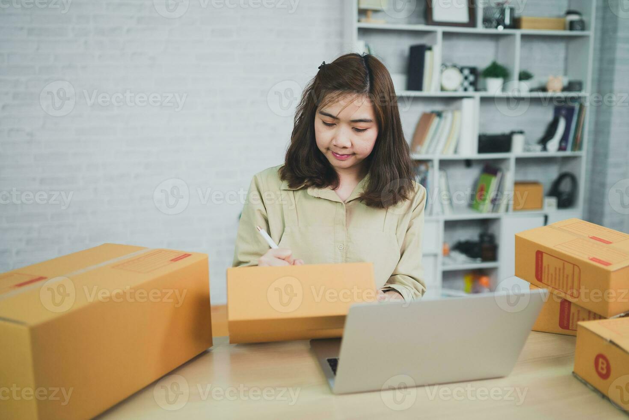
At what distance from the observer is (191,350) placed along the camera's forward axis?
3.68ft

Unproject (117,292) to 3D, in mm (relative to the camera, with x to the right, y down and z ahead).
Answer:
(-377, 158, 932)

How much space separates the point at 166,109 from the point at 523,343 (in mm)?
2610

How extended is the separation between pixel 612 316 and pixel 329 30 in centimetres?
257

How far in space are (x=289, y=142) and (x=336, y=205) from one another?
1608 millimetres

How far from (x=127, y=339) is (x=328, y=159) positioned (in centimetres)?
79

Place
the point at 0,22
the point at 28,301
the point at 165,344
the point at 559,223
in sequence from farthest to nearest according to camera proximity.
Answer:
1. the point at 0,22
2. the point at 559,223
3. the point at 165,344
4. the point at 28,301

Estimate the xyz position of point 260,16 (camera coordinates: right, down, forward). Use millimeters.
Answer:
(-339, -1220, 3072)

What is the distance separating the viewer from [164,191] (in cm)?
311

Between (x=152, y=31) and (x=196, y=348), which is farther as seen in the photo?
(x=152, y=31)

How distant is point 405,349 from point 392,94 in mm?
787

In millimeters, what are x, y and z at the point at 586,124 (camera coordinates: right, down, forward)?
(1851, -584, 3312)

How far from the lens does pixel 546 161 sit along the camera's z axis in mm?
3611

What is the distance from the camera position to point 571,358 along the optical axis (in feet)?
3.73

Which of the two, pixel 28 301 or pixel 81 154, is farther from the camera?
pixel 81 154

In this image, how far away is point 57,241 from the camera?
302 cm

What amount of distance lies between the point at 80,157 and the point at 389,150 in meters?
2.23

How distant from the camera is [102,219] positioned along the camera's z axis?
3.06 meters

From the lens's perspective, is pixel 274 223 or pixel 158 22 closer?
pixel 274 223

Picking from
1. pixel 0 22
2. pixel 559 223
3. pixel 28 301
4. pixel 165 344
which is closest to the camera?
pixel 28 301

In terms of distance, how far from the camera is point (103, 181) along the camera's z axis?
3033 mm

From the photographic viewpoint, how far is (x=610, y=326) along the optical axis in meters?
1.02

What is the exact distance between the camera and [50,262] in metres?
1.08
